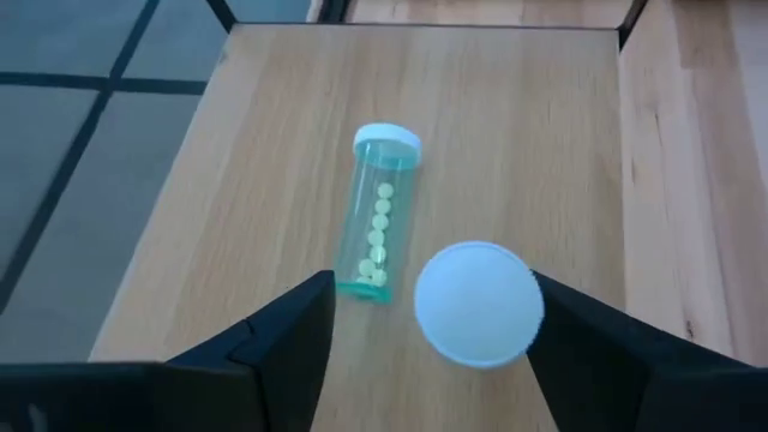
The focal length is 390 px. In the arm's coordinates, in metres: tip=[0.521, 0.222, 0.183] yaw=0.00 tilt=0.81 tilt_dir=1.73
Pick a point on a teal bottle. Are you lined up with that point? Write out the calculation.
Teal bottle: at (378, 216)
Where the gripper would land, going straight down: (423, 287)
Gap right in the picture ≈ -0.018 m
Gap up in the picture ≈ 0.034 m
Picture right, in the arm's axes = (cos(yaw), sin(yaw)) = (cos(0.00), sin(0.00)) = (1.000, 0.000)
Picture up, in the arm's axes = (-sin(yaw), cos(yaw)) = (0.000, 1.000)
Move = gap right * picture right + gap up * picture up = -0.018 * (1.000, 0.000) + 0.034 * (0.000, 1.000) = (-0.018, 0.034) m
New position = tip + move = (0.521, 0.222) + (-0.018, 0.034) = (0.503, 0.256) m
Length of the move = sqrt((-0.018)^2 + 0.034^2) = 0.038 m
Lined up (within 0.02 m)? 0.038 >= 0.02, so no
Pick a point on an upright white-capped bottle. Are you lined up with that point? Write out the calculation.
Upright white-capped bottle: at (479, 304)
Where the gripper would land, going straight down: (423, 287)
Gap right in the picture ≈ 0.013 m
Gap up in the picture ≈ -0.011 m
Picture right, in the arm's axes = (cos(yaw), sin(yaw)) = (cos(0.00), sin(0.00)) = (1.000, 0.000)
Picture up, in the arm's axes = (-sin(yaw), cos(yaw)) = (0.000, 1.000)
Move = gap right * picture right + gap up * picture up = 0.013 * (1.000, 0.000) + (-0.011) * (0.000, 1.000) = (0.013, -0.011) m
New position = tip + move = (0.521, 0.222) + (0.013, -0.011) = (0.534, 0.211) m
Length of the move = sqrt(0.013^2 + (-0.011)^2) = 0.017 m
Lined up (within 0.02 m)? 0.017 < 0.02, so yes
